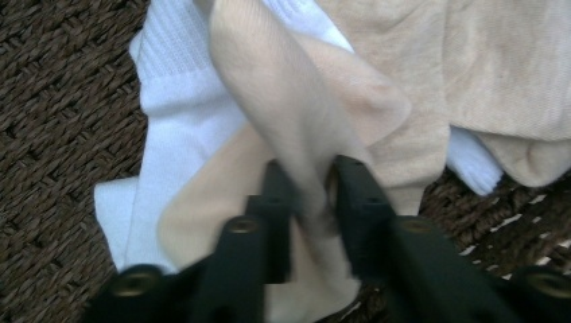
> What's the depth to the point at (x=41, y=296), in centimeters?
around 12.8 cm
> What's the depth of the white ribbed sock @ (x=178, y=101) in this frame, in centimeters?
around 11.4 cm
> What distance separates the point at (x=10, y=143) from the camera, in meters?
around 0.120 m
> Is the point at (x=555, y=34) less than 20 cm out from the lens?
yes
